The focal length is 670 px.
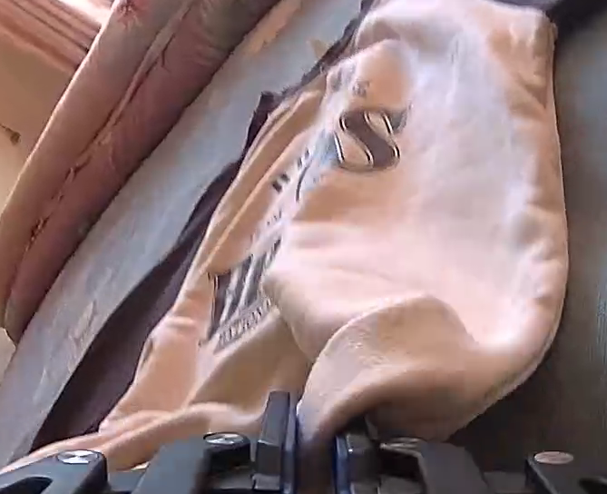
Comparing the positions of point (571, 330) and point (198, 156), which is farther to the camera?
point (198, 156)

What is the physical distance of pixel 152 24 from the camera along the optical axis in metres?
1.098

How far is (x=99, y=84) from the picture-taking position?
1196mm

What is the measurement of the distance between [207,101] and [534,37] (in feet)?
2.590

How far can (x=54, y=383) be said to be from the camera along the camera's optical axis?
822mm

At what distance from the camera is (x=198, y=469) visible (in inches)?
3.48

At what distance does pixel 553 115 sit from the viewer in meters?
0.240

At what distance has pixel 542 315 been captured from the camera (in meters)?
0.181

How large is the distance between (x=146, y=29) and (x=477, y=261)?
3.402 feet

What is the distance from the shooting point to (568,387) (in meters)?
0.177

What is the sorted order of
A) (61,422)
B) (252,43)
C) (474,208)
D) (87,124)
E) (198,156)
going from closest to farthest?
1. (474,208)
2. (61,422)
3. (198,156)
4. (252,43)
5. (87,124)

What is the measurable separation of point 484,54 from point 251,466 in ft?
0.743

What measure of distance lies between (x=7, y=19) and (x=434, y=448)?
9.934 feet

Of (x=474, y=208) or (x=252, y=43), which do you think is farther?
(x=252, y=43)

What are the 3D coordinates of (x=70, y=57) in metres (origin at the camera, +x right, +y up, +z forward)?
(-1.007, 0.817, 2.726)

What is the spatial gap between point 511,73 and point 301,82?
13.03 inches

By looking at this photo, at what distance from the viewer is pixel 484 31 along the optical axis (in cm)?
29.0

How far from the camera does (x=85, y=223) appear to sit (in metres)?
1.383

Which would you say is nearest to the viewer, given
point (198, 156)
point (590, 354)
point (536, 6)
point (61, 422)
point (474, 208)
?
point (590, 354)

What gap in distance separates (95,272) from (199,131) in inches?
11.26

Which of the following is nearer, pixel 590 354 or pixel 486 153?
pixel 590 354

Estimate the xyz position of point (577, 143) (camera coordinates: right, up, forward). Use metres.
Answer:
(0.100, 0.038, 0.232)

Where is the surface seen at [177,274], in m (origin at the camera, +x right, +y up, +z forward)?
(-0.113, -0.025, 0.600)
